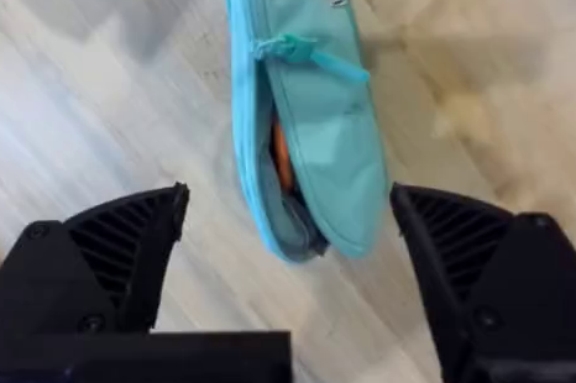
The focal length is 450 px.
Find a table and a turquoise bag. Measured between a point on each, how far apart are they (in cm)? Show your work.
Table: at (35, 90), depth ≈ 37.6 cm
Turquoise bag: at (305, 115), depth ≈ 28.5 cm
Offset in the image plane ≈ 22.3 cm
Depth offset = 37.6 - 28.5 = 9.1 cm
Distance = √(offset in the image plane² + depth offset²) = √(22.3² + 9.1²) = 24.1 cm
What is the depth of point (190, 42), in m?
0.353
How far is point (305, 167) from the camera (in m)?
0.289
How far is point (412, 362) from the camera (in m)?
0.405
